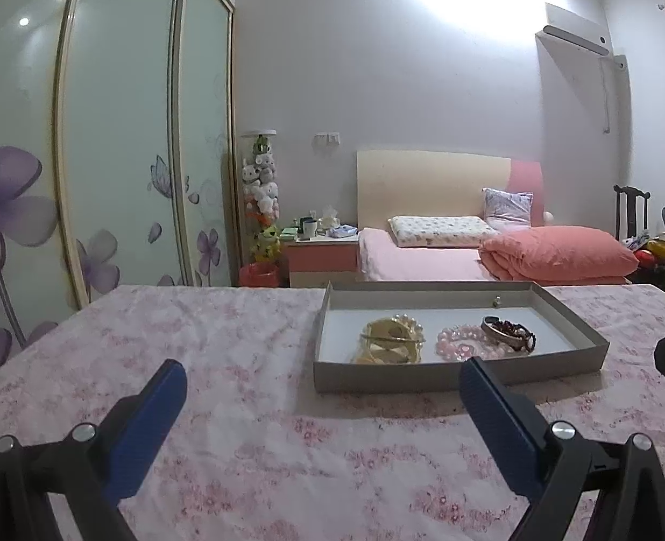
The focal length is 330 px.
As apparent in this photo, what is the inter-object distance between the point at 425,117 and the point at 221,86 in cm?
145.0

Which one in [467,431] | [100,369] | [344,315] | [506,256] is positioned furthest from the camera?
[506,256]

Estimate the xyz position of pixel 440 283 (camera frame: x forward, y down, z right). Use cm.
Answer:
(46.9, 2.0, 15.9)

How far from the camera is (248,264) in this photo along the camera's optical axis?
2.38m

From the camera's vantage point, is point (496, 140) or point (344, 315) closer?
point (344, 315)

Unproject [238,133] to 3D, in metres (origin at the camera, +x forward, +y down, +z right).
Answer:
(2.198, -1.001, -0.683)

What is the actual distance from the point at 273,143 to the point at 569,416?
7.710 ft

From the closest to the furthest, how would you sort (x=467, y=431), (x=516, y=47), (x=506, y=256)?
(x=467, y=431) → (x=506, y=256) → (x=516, y=47)

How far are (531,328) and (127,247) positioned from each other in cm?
129.6

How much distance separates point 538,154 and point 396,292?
2494 mm

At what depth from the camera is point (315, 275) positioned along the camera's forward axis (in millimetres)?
2129

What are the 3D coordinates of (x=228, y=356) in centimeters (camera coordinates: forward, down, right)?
(35.0, 9.7, -11.6)

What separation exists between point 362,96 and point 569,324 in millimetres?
2200

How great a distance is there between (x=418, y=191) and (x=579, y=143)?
64.13 inches

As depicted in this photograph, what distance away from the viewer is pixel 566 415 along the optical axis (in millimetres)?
226

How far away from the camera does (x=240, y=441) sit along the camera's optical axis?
229 mm

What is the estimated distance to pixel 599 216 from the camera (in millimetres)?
2257

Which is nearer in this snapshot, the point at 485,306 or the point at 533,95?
the point at 485,306

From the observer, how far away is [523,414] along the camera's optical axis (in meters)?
0.07

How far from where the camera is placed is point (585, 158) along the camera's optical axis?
2.13m

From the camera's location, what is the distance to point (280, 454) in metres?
0.22

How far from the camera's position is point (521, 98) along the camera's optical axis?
80.49 inches
